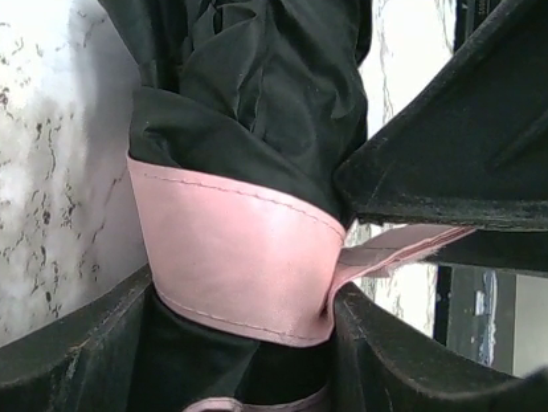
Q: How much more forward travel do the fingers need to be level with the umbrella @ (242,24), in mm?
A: 19 millimetres
